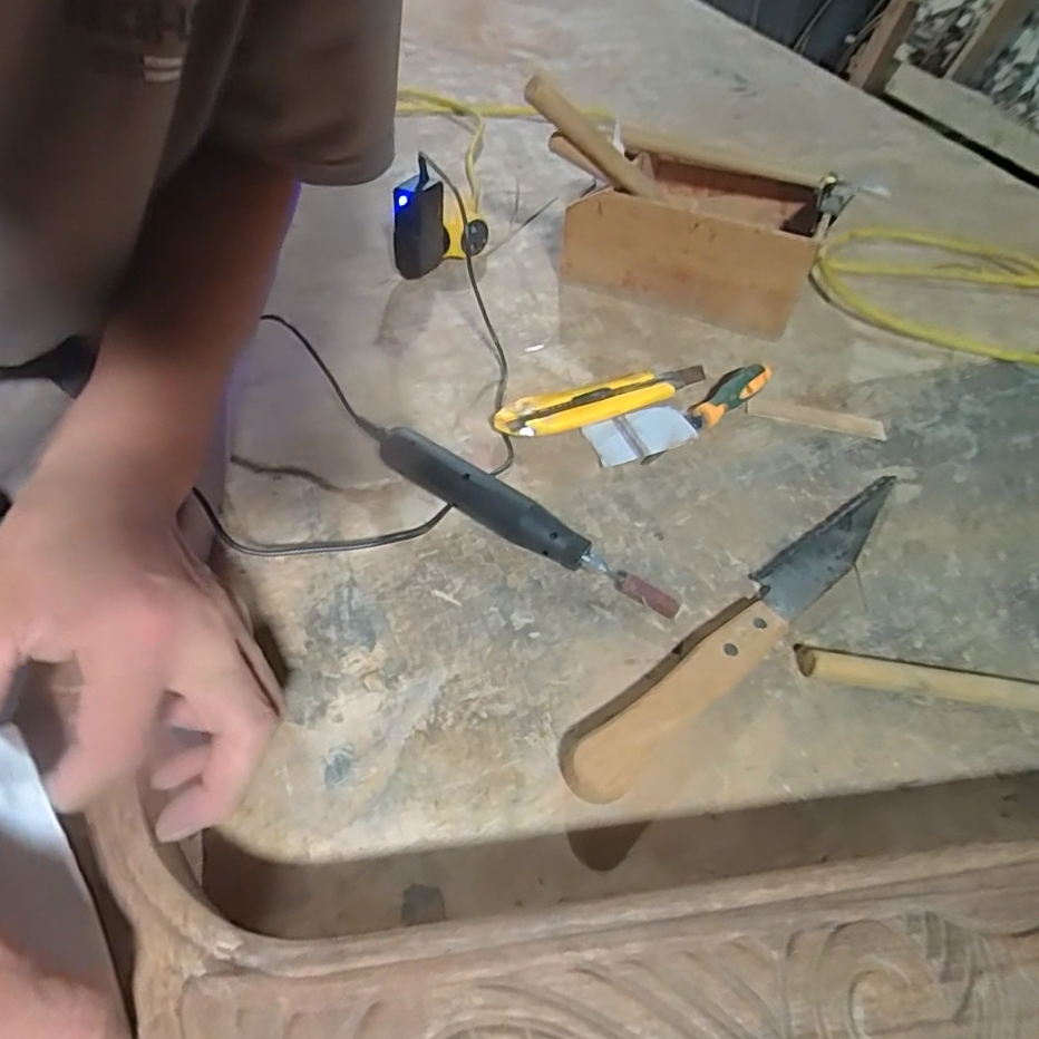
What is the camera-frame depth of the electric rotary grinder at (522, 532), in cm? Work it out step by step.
Opposite edges: (364, 426), (676, 614)
Actual size across the view ≈ 21.5 cm
Size in the image = √((676 − 364)² + (614 − 426)²) = 364 px
Focal length ≈ 640 px
Depth = focal length × actual size ÷ size in the image = 640 × 21.5 ÷ 364 = 37.8 cm
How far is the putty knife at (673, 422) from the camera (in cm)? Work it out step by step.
Opposite edges: (588, 443), (771, 371)
Actual size across the view ≈ 13.7 cm
Size in the image = √((771 − 588)² + (443 − 371)²) = 197 px
Depth = focal length × actual size ÷ size in the image = 640 × 13.7 ÷ 197 = 44.5 cm
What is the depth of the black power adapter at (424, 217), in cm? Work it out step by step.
Opposite edges: (420, 154), (422, 277)
Actual size across the view ≈ 10.4 cm
Size in the image = √((422 − 420)² + (277 − 154)²) = 123 px
Depth = focal length × actual size ÷ size in the image = 640 × 10.4 ÷ 123 = 54.1 cm
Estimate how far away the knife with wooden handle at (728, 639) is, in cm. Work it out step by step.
Opposite edges: (569, 788), (895, 477)
Actual size across the view ≈ 24.7 cm
Size in the image = √((895 − 569)² + (788 − 477)²) = 451 px
Depth = focal length × actual size ÷ size in the image = 640 × 24.7 ÷ 451 = 35.1 cm
